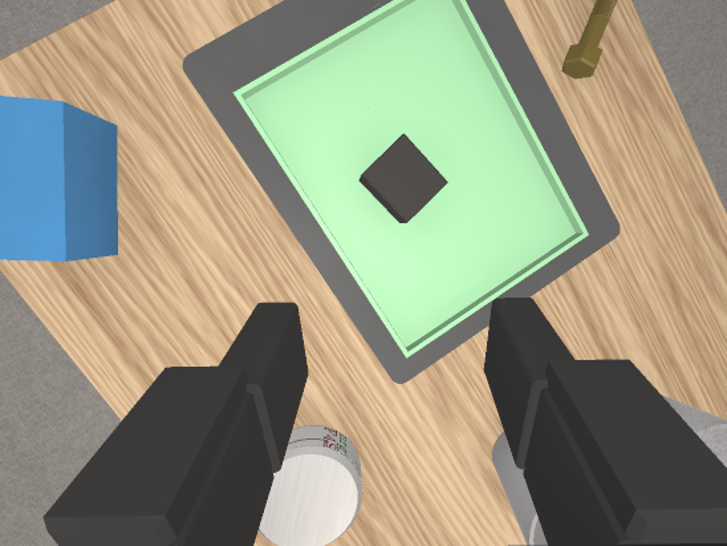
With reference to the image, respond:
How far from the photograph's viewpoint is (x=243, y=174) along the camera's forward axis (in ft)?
0.891

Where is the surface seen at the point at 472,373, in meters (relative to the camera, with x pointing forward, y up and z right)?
(0.306, -0.091, 0.101)

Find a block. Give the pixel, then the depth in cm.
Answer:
(402,180), 24.1 cm

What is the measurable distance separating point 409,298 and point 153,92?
0.828 ft

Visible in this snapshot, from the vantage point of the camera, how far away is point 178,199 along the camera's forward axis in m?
0.272

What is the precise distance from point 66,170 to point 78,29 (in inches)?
4.66

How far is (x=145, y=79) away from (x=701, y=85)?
183.8 cm

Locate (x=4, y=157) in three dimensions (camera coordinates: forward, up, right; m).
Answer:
(0.216, 0.069, -0.210)

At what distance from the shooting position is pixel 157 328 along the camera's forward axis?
285mm

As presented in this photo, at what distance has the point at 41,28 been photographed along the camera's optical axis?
1.049 metres

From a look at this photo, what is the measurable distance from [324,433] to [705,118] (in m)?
1.807

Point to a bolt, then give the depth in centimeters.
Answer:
[588,49], 24.8 centimeters

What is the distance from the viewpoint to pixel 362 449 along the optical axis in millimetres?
309

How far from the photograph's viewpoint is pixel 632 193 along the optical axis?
0.956 feet

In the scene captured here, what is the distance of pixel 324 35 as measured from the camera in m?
0.260

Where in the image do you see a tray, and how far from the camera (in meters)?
(454,122), 0.271 meters

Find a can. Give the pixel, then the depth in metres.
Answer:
(313,490), 0.273 metres

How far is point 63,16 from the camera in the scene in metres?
1.046
